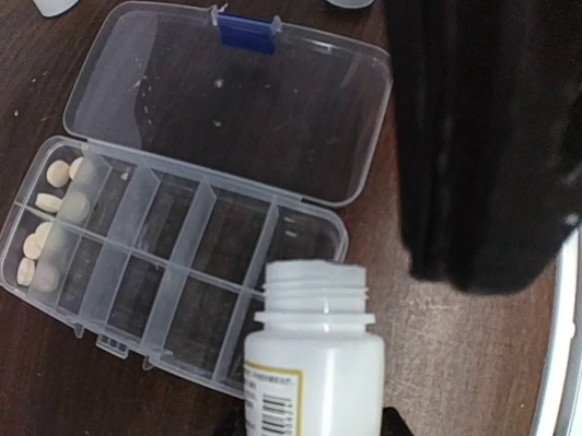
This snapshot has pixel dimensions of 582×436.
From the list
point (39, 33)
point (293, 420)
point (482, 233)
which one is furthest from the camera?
point (39, 33)

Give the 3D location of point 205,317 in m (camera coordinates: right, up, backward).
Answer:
(-0.030, -0.034, -0.123)

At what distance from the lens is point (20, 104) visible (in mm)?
158

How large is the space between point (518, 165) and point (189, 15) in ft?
0.638

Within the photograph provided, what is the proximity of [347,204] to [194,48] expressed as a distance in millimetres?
108

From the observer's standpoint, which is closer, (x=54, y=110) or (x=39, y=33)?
(x=54, y=110)

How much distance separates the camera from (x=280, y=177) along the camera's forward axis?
141 mm

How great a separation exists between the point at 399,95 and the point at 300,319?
0.170 ft

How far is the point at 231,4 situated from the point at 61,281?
0.519 feet

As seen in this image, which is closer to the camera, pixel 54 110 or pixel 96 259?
pixel 96 259

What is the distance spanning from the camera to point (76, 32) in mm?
174

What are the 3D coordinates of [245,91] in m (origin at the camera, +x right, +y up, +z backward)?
(-0.020, 0.055, -0.154)

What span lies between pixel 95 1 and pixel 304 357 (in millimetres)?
236

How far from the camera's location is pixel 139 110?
152 mm

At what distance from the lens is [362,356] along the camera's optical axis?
7.1 centimetres

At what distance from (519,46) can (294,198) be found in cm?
10.4

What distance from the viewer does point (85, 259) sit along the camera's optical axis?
0.423 feet

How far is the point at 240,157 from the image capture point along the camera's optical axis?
0.143 meters

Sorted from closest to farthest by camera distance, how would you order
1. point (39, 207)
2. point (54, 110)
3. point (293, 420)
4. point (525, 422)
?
point (293, 420) → point (525, 422) → point (39, 207) → point (54, 110)

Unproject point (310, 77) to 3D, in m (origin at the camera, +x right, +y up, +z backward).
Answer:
(0.008, 0.063, -0.157)

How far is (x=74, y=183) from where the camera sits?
0.132 meters

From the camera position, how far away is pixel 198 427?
0.364 feet

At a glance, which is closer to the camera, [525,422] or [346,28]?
[525,422]
